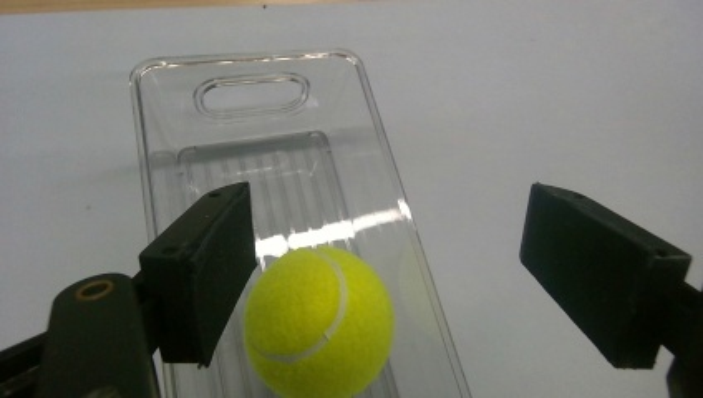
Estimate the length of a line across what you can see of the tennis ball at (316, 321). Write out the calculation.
Real span: about 6.0 cm
Edges: (244, 321), (393, 321)
Span in pixels = 393 - 244 = 149 px
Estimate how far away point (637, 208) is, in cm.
28.2
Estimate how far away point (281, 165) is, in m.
0.227
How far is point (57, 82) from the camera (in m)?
0.218
